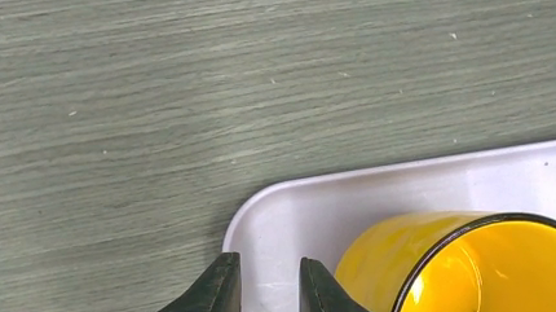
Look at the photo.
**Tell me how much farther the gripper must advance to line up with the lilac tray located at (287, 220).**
65 millimetres.

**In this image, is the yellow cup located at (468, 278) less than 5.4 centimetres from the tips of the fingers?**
No.

